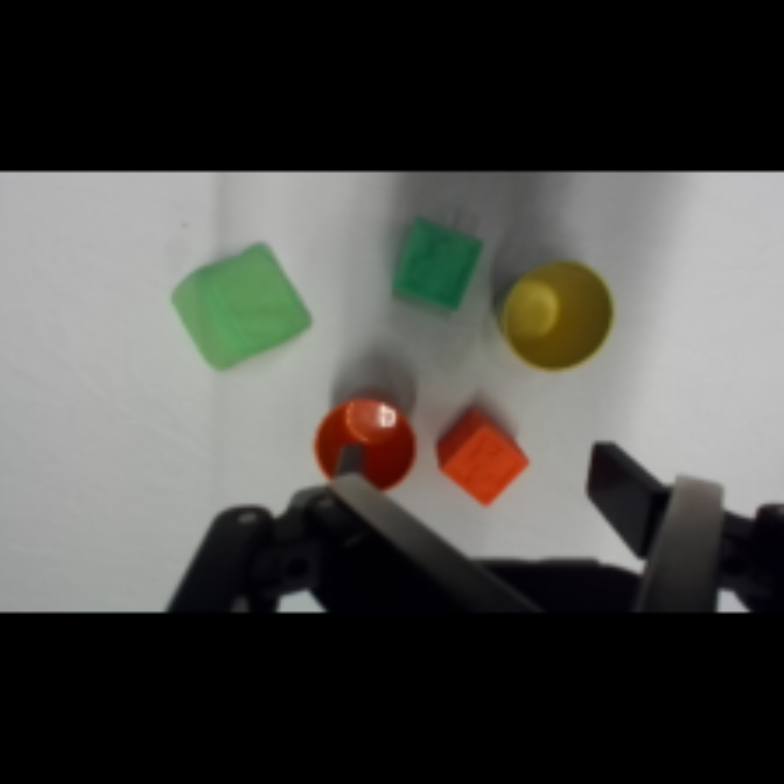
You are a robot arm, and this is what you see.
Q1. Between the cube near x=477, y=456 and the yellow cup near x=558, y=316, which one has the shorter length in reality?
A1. The cube

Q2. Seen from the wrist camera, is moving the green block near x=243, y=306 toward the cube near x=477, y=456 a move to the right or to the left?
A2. Right

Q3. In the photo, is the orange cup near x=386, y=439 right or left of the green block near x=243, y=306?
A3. Right

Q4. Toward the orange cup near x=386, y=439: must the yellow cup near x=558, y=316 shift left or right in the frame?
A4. Left

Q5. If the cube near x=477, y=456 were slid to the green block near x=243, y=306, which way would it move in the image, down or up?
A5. Up

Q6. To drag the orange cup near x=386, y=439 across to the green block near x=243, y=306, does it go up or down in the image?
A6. Up

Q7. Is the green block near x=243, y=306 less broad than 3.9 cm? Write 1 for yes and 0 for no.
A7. 0

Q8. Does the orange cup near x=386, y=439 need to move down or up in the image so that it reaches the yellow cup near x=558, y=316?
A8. Up

